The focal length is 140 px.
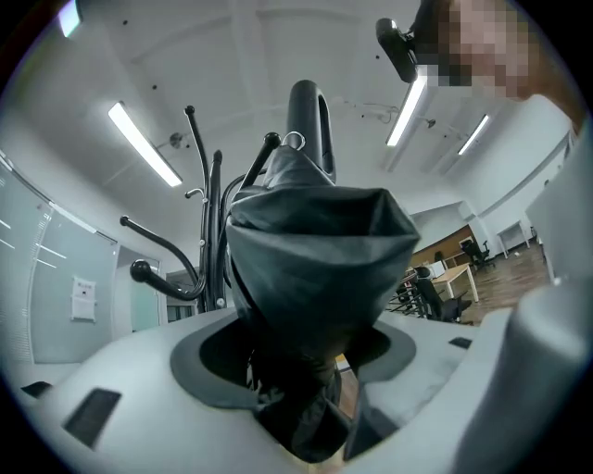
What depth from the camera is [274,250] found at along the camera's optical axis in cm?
6.5

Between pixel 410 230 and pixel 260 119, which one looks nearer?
pixel 410 230

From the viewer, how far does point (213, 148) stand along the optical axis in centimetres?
205.9

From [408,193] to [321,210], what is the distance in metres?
4.94

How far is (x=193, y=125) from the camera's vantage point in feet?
0.70

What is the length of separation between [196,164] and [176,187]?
68.3 centimetres

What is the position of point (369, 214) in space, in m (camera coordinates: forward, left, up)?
(0.067, -0.038, 0.012)

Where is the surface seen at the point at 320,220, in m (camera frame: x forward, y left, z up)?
(0.066, -0.011, 0.008)

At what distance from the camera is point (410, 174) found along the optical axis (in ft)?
10.53

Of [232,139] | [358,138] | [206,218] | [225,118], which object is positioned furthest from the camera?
[358,138]

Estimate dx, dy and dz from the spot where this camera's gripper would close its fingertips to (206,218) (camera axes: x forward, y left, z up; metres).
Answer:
(0.130, 0.181, 0.088)

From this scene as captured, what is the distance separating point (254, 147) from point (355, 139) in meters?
2.11

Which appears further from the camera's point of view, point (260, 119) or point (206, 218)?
point (260, 119)

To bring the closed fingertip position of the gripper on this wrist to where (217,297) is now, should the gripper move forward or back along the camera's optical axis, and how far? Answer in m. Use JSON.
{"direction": "forward", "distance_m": 0.082}

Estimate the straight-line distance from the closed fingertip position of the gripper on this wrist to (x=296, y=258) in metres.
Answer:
0.06

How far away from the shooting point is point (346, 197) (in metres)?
0.07

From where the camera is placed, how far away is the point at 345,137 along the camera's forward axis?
96.81 inches

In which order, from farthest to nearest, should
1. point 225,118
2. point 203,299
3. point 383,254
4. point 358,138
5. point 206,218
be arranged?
point 358,138
point 225,118
point 206,218
point 203,299
point 383,254

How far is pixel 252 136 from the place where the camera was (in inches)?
82.94

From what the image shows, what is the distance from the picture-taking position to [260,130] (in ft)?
6.70

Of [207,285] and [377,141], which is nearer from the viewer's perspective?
[207,285]

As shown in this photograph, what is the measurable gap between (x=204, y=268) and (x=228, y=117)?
2625 mm

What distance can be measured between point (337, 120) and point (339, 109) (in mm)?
221

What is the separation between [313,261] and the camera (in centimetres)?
6.2

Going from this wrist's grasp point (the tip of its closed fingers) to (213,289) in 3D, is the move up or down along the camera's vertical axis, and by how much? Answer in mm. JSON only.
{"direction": "down", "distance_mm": 29}

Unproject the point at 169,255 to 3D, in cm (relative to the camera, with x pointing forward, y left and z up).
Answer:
(240.8, 277.0, -39.5)

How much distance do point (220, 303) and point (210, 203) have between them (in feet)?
0.64
